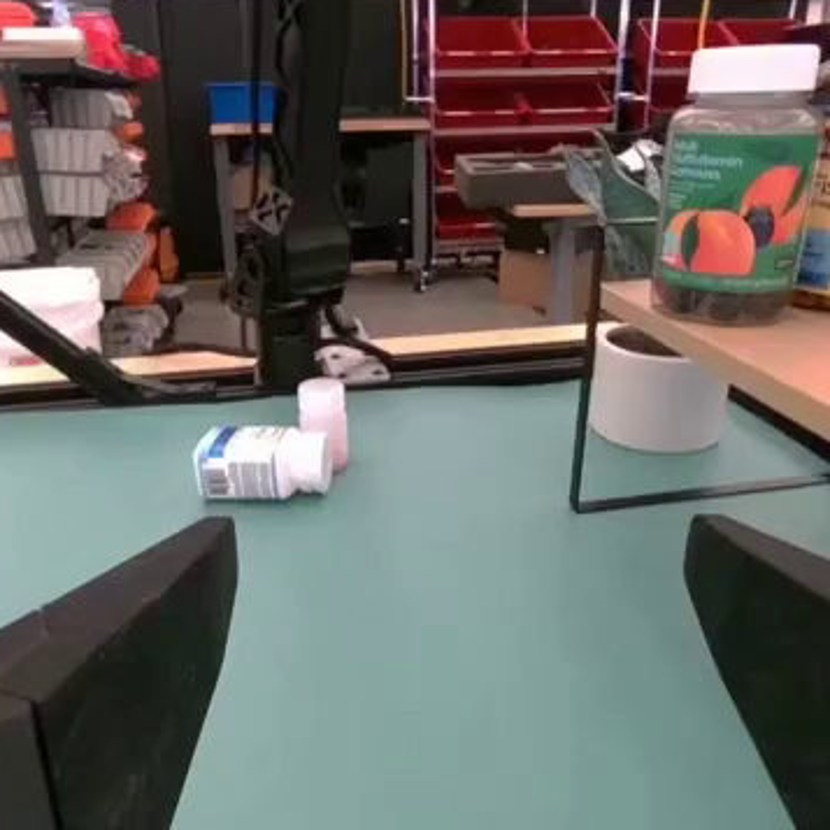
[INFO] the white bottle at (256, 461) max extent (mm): 87
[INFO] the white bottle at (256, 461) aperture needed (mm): 48
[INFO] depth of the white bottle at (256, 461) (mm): 474
